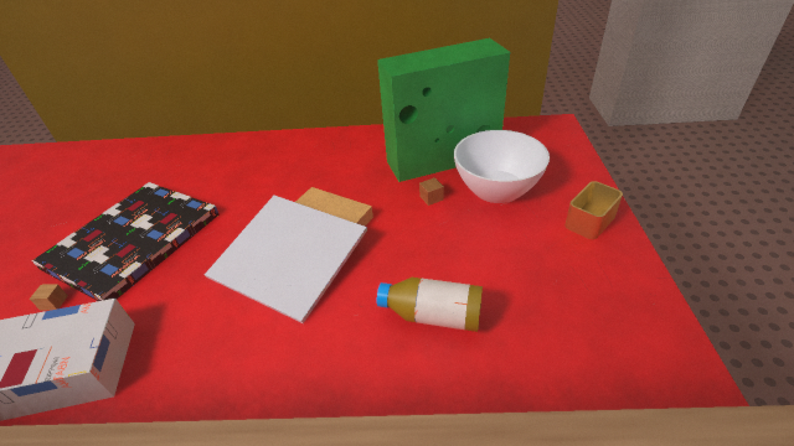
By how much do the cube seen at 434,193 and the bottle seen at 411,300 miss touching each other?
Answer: About 7.3in.
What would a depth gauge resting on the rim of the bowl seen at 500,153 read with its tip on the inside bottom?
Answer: About 2.4in.
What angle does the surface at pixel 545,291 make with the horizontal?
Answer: About 0 degrees.
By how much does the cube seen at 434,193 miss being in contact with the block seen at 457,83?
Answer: About 1.9in.
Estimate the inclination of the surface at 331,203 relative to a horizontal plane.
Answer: About 0 degrees.
